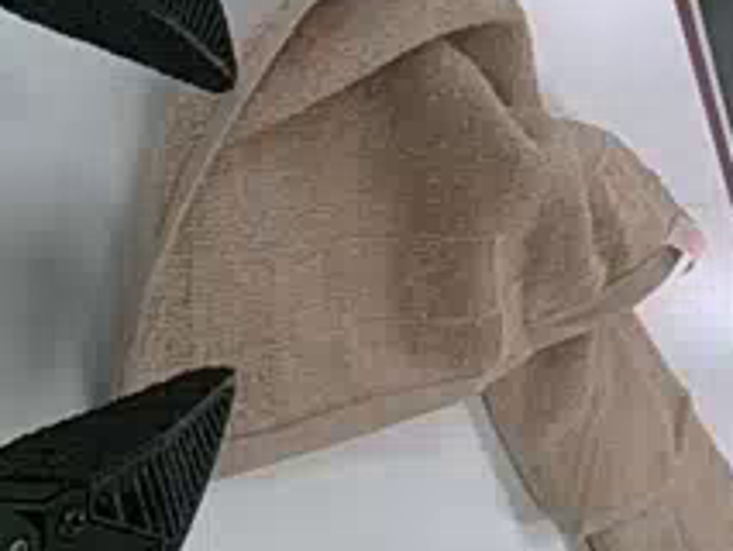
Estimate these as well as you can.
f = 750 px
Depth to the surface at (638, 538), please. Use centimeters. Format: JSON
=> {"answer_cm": 48.4}
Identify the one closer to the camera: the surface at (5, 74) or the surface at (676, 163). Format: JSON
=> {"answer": "surface at (5, 74)"}
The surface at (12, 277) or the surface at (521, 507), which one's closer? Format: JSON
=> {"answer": "surface at (12, 277)"}
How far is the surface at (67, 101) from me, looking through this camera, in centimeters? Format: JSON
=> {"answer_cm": 26.8}
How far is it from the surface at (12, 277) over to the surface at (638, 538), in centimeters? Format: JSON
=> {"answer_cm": 40.8}
